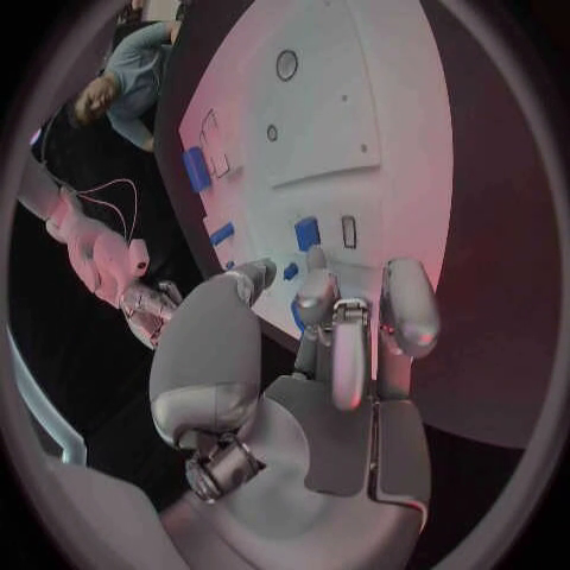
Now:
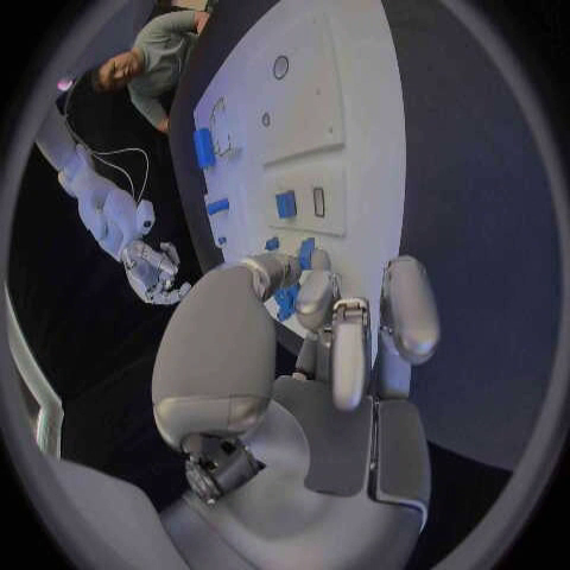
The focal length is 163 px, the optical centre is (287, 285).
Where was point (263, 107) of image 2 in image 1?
[266, 117]
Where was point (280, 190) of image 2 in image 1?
[298, 217]
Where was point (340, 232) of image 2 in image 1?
[375, 264]
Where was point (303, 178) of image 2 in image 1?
[327, 204]
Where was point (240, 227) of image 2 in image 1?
[249, 253]
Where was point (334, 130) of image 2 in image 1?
[368, 148]
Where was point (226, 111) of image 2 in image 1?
[219, 126]
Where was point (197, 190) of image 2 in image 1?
[196, 217]
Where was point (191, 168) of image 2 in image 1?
[185, 190]
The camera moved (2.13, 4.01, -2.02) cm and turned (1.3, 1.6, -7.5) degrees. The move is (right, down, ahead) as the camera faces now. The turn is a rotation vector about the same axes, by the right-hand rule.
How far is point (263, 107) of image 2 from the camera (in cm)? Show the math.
In image 1: (266, 117)
Lens distortion: too large to triangulate
Depth ≈ 14.1 cm
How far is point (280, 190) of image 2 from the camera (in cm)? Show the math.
In image 1: (298, 217)
Lens distortion: too large to triangulate
Depth ≈ 18.1 cm
